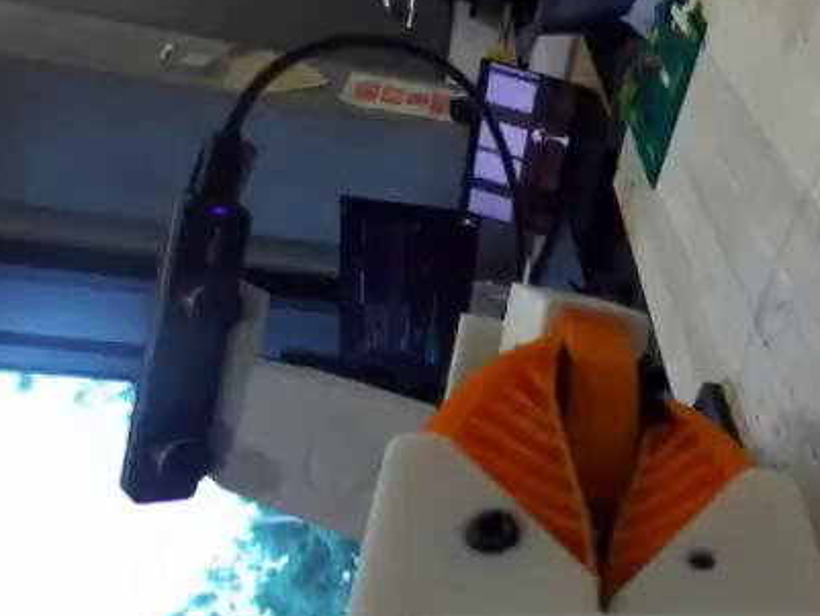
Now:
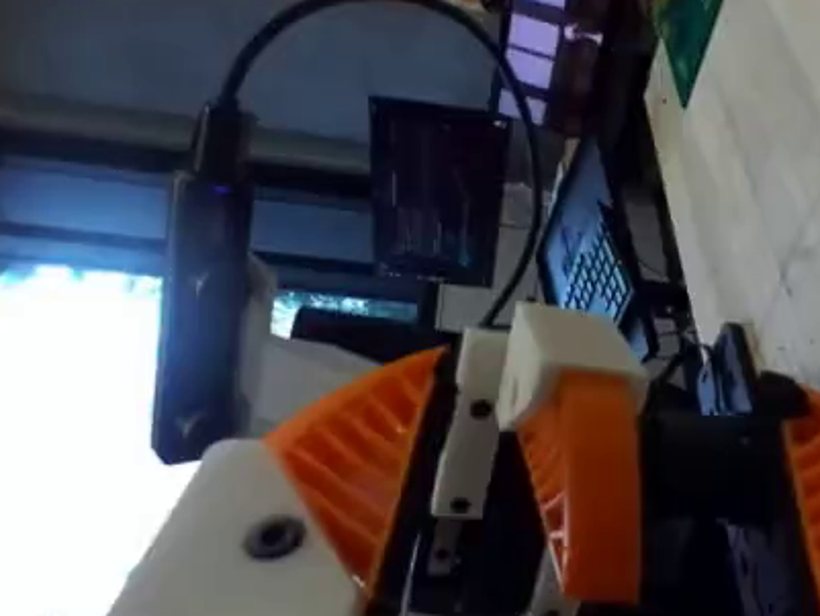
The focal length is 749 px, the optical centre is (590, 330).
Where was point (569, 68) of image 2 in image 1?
[537, 168]
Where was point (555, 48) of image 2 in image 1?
[523, 149]
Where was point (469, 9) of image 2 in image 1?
[438, 120]
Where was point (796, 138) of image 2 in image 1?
[764, 199]
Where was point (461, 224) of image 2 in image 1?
[430, 319]
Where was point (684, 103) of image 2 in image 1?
[652, 183]
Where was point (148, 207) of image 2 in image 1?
[111, 311]
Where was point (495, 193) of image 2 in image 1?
[464, 291]
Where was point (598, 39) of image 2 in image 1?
[564, 142]
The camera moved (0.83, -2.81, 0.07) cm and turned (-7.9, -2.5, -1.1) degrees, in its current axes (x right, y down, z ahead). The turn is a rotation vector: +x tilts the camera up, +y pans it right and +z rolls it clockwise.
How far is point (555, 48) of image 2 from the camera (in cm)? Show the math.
Same point in image 1: (523, 149)
Lens distortion: small
Without the rotation = (523, 149) rotated by (7.9, 2.5, 1.1) degrees = (558, 35)
Shift in y = 35 - 48 = -13 px
Pixels from centre = 35 - 330 = -295 px
Depth = (focal length · move down - pixels from centre · move ahead) / shift = (749 · (-2.81) - (-295) · 0.07) / (-13) = (-2104.69 - (-20.65)) / (-13) = -2084.04 / (-13) = 160.3 cm
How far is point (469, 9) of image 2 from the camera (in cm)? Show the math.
Same point in image 1: (438, 120)
Lens distortion: small
Without the rotation = (438, 120) rotated by (7.9, 2.5, 1.1) degrees = (470, 3)
Shift in y = 3 - 9 = -6 px, too small to triangulate
Depth ≈ 306.3 cm
